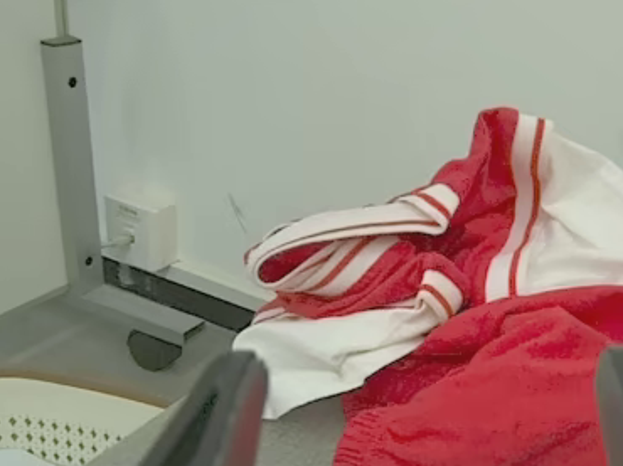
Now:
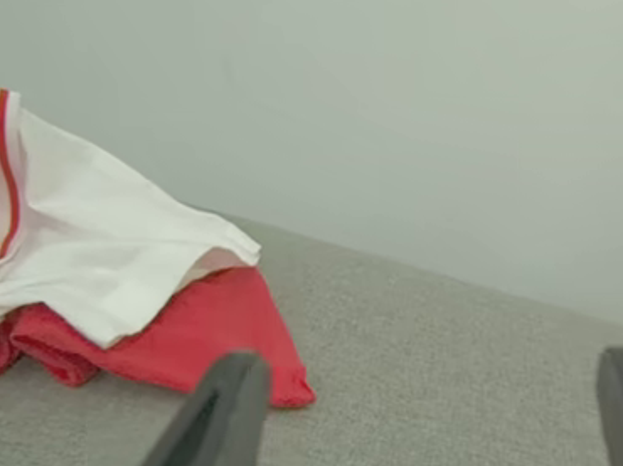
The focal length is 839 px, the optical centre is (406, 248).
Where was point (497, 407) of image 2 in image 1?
out of view
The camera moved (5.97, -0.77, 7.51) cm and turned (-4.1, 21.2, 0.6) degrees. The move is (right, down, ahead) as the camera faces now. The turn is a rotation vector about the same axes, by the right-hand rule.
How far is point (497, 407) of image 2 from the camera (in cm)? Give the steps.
In image 1: out of view, so can't triangulate
Estimated depth ≈ 34.3 cm
